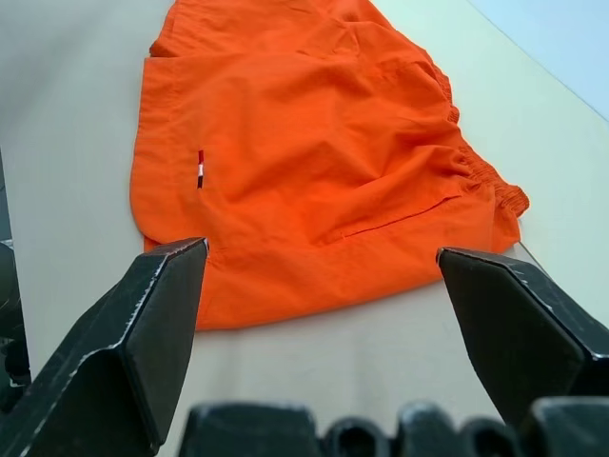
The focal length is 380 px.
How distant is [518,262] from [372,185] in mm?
213

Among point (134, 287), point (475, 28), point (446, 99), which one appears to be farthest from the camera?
point (475, 28)

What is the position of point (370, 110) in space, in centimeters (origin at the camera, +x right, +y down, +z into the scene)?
(6.3, -10.3, 33.1)

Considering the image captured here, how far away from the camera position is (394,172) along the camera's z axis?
0.959 feet

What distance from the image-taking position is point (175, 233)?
0.25 m

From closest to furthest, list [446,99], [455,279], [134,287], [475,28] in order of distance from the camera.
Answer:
[134,287]
[455,279]
[446,99]
[475,28]

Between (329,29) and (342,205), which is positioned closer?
(342,205)

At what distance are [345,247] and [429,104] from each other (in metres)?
0.17

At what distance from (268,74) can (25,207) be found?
215mm

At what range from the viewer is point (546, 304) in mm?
63

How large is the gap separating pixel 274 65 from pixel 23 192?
0.740ft

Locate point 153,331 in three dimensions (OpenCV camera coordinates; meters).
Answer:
(-0.025, 0.018, 0.064)

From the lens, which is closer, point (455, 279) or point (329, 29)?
point (455, 279)

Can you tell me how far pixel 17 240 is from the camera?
0.24 meters

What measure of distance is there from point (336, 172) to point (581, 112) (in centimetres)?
31.6

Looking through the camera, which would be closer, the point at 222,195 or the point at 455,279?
the point at 455,279

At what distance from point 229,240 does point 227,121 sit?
113 millimetres

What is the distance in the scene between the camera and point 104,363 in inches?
2.18

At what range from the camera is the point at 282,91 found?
32.2cm

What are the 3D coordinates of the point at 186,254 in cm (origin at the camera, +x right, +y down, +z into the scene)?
(-2.5, 0.6, 8.5)

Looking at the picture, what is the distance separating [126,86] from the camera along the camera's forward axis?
0.34 meters

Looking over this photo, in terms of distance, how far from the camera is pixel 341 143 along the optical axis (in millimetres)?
298

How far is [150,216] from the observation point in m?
0.26
